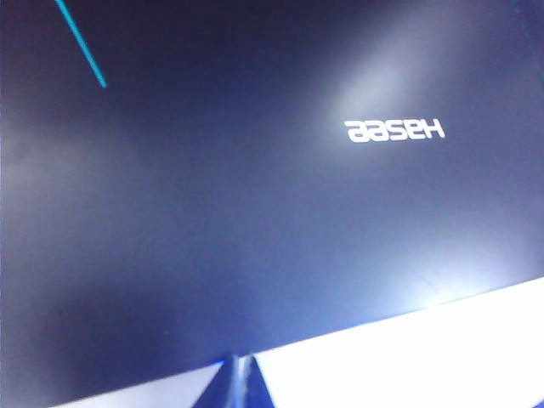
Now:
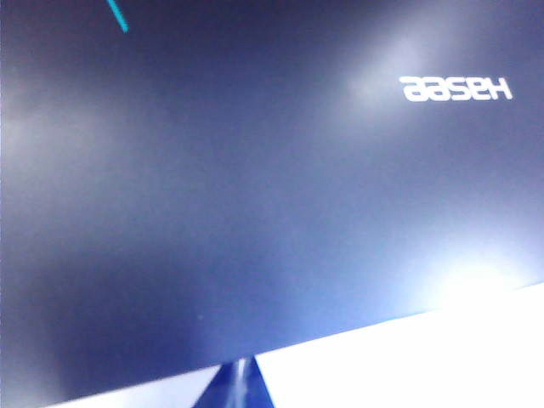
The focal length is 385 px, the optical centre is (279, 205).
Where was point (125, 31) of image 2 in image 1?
[103, 86]
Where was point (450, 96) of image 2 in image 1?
[389, 136]
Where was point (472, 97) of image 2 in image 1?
[408, 137]
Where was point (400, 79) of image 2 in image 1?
[345, 123]
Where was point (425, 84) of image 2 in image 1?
[367, 127]
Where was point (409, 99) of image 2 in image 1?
[352, 140]
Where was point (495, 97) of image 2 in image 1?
[430, 136]
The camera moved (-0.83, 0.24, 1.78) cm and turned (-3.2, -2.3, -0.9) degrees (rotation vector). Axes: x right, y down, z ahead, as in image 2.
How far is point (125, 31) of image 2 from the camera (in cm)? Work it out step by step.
Match in image 1: (103, 86)
Lens distortion: small
With the camera's turn undone = (103, 86) rotated by (3.2, 2.3, 0.9) degrees = (120, 62)
Disparity in y = 62 − 31 = 31 px
Pixels from centre = 62 − 205 = -143 px
Depth = (focal length × move down − pixels from centre × move ahead) / disparity = (385 × 0.24 − (-143) × 1.78) / 31 = (92.4 − (-254.54)) / 31 = 346.94 / 31 = 11.2 cm
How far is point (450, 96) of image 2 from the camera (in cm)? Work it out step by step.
Match in image 1: (389, 136)
Lens distortion: small
With the camera's turn undone = (389, 136) rotated by (3.2, 2.3, 0.9) degrees = (409, 114)
Disparity in x = 409 − 450 = -41 px
Pixels from centre = 409 − 279 = 130 px
Depth = (focal length × move right − pixels from centre × move ahead) / disparity = (385 × (-0.83) − 130 × 1.78) / (-41) = (-319.55 − 231.4) / (-41) = -550.95 / (-41) = 13.4 cm
